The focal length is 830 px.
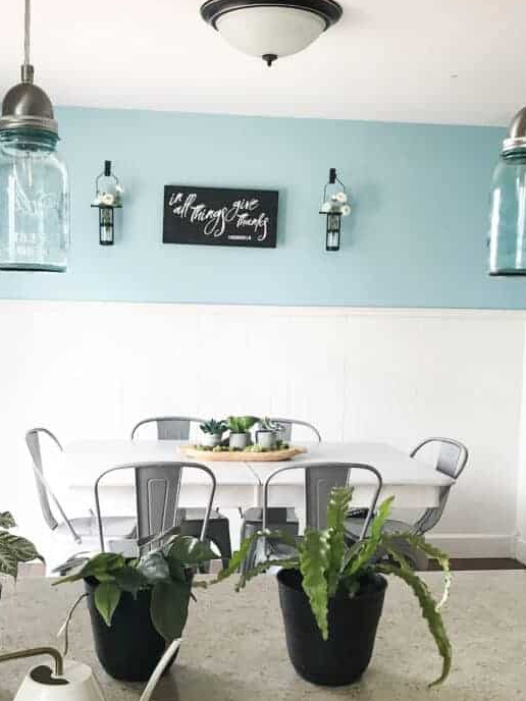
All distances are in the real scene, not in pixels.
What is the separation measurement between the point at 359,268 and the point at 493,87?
3.93 ft

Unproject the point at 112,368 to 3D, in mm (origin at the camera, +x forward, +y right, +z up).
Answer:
(4466, -817, -97)

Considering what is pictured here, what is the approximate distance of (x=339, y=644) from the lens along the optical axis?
1198mm

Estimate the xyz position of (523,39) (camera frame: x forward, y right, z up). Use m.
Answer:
(3.19, 0.97, 1.17)

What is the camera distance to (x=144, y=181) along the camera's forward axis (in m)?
4.46

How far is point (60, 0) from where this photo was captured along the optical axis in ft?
9.16

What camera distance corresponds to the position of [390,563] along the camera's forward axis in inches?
49.0

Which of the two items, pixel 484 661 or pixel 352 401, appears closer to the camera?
pixel 484 661

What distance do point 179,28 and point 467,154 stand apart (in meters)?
2.18

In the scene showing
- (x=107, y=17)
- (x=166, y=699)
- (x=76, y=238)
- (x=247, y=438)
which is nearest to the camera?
(x=166, y=699)

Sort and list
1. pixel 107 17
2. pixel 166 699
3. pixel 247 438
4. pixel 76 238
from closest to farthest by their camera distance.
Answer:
1. pixel 166 699
2. pixel 107 17
3. pixel 247 438
4. pixel 76 238

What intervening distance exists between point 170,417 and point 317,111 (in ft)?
5.88

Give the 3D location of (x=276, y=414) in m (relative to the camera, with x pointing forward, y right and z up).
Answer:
(4.63, 0.07, -0.35)

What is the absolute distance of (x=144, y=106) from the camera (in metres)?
4.37

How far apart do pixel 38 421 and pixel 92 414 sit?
293 millimetres

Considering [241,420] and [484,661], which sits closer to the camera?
[484,661]

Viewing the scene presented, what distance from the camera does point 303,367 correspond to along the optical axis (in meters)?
4.63

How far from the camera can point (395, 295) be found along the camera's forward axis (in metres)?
4.72

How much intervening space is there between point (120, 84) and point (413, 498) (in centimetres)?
231

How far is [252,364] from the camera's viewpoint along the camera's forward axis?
181 inches

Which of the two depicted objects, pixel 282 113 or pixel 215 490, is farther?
pixel 282 113

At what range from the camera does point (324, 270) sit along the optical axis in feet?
15.2

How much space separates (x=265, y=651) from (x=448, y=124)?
3915 mm
